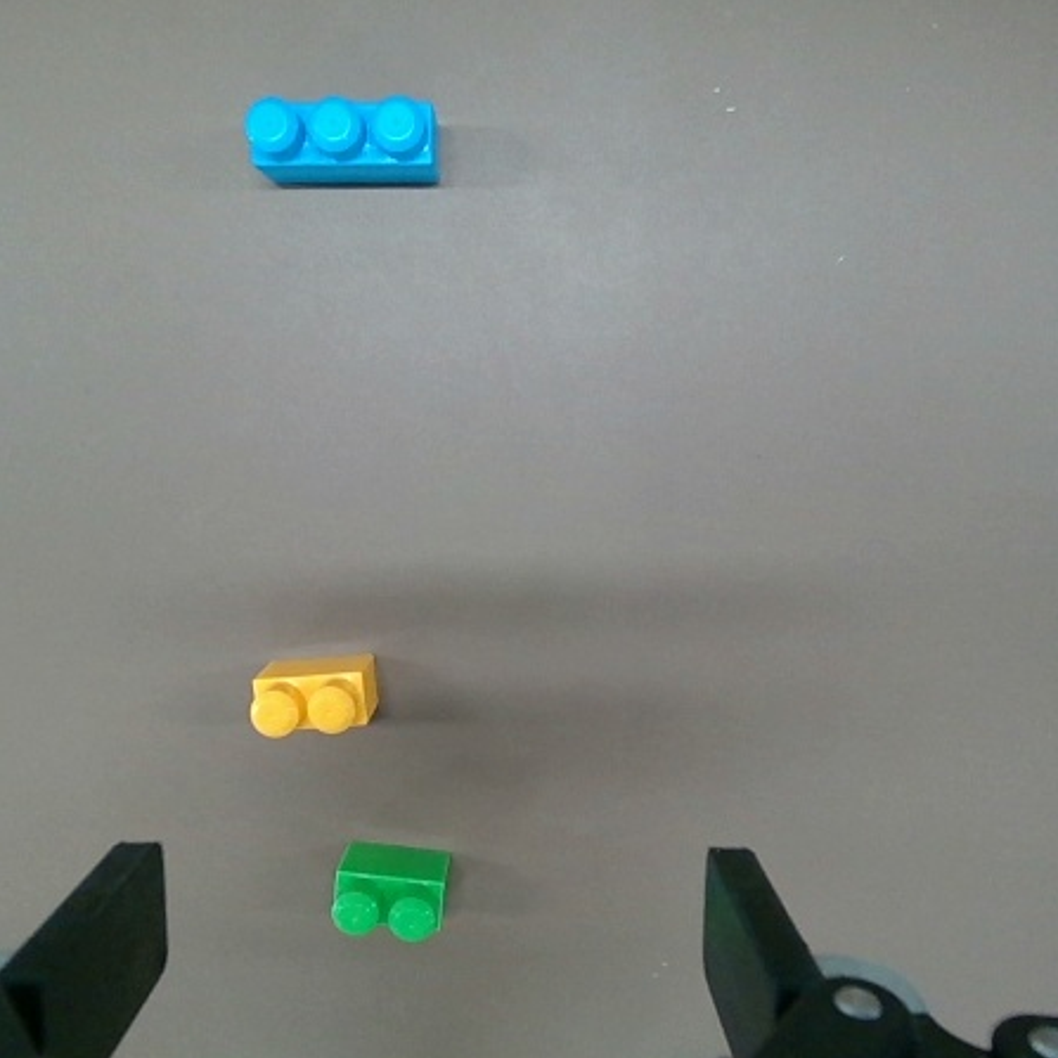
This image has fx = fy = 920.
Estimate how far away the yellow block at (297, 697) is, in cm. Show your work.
Actual span ≈ 6.5 cm
Endpoints: (255, 701), (375, 691)
Span in the image = √((375 - 255)² + (701 - 691)²) = 120 px
Depth = focal length × actual span / span in the image = 920 × 6.5 / 120 = 49.8 cm
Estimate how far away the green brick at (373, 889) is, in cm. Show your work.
Actual span ≈ 6.2 cm
Endpoints: (334, 885), (442, 898)
Span in the image = √((442 - 334)² + (898 - 885)²) = 109 px
Depth = focal length × actual span / span in the image = 920 × 6.2 / 109 = 52.3 cm
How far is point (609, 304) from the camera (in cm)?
51.4
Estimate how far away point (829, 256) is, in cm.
50.8
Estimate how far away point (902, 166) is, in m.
0.50
